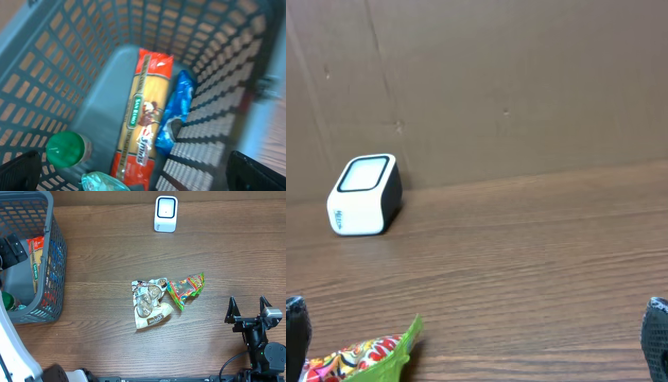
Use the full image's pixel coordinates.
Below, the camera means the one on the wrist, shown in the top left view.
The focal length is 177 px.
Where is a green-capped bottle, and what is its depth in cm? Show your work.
Position in the image: (65, 149)
Edges: (66, 131), (71, 166)
Span in pixels = sqrt((71 - 66)**2 + (166 - 131)**2) = 35 px
Actual span ~ 6.4 cm
Distance from the camera = focal length * actual span / span in pixels = 177 * 6.4 / 35 = 32.4 cm
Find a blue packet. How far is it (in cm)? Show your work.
Position in the image: (179, 103)
Edges: (161, 154), (190, 75)
Span in pixels = sqrt((190 - 161)**2 + (154 - 75)**2) = 84 px
Actual span ~ 18.8 cm
Distance from the camera = focal length * actual span / span in pixels = 177 * 18.8 / 84 = 39.6 cm
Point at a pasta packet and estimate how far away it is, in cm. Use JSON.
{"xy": [141, 119], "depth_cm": 37.7}
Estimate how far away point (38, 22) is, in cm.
22.8
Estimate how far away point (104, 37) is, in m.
0.39
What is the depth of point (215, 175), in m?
0.18
